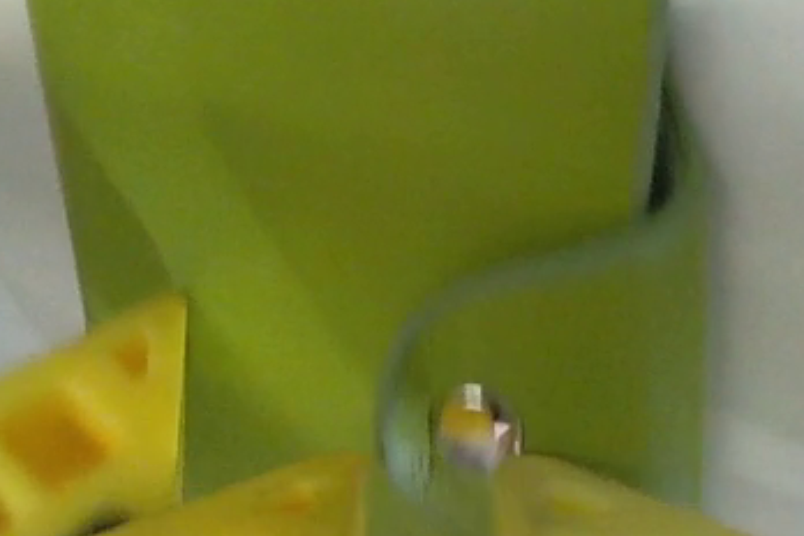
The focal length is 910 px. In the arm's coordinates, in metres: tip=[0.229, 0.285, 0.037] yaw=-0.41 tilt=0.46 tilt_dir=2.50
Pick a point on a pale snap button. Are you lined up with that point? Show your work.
Pale snap button: at (474, 426)
Going straight down, the gripper lands at: (463, 455)
Offset right in the picture ≈ 0.001 m
Offset up in the picture ≈ 0.005 m
Picture right, in the arm's axes = (cos(yaw), sin(yaw)) = (cos(-0.41), sin(-0.41)) = (0.917, -0.399)
Picture up, in the arm's axes = (-sin(yaw), cos(yaw)) = (0.399, 0.917)
Move = offset right · picture right + offset up · picture up = 0.001 · (0.917, -0.399) + 0.005 · (0.399, 0.917) = (0.003, 0.004) m
New position = tip + move = (0.229, 0.285) + (0.003, 0.004) = (0.232, 0.289) m
Distance to move = √(0.003² + 0.004²) = 0.005 m
Lined up (within 0.02 m)? 0.005 < 0.02, so yes
